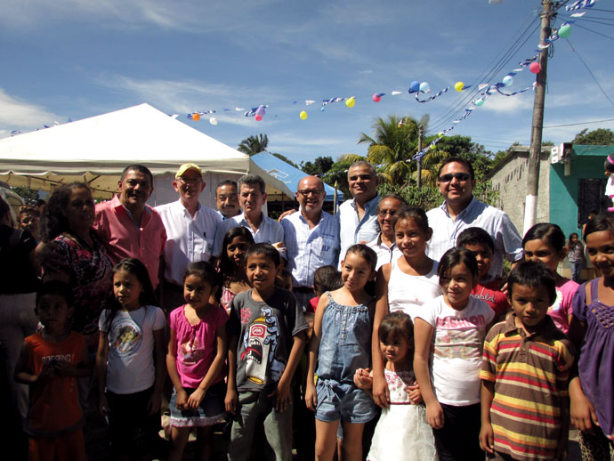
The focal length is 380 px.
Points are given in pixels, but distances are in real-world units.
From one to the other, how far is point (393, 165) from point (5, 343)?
862 inches

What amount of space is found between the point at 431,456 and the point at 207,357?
149cm

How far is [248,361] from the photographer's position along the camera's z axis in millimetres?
2477

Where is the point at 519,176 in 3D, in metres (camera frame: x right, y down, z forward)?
(8.36, -2.12, 15.16)

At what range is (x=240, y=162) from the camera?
6.15 m

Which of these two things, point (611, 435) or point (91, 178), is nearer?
point (611, 435)

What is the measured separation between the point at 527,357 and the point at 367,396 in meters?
0.93

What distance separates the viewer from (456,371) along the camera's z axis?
7.14 ft

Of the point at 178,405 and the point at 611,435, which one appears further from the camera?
the point at 178,405

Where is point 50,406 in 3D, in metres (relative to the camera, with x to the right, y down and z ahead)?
(-1.57, 1.07, 2.35)

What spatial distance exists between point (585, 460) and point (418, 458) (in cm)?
94

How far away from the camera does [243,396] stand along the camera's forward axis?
245 cm

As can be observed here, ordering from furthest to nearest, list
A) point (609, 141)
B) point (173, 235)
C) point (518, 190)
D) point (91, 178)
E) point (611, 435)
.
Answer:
point (609, 141) → point (518, 190) → point (91, 178) → point (173, 235) → point (611, 435)

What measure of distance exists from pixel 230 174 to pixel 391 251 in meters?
3.84

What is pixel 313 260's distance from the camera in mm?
3395

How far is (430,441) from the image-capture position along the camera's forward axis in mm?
2256

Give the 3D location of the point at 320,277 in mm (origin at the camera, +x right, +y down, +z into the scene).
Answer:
(109, 368, 3035)

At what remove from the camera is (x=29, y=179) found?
8.12 m

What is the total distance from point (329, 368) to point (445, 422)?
72cm

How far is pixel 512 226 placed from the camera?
2941 millimetres

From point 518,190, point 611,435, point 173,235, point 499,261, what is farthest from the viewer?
point 518,190

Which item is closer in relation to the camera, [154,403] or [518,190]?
[154,403]

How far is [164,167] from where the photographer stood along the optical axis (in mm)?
6109
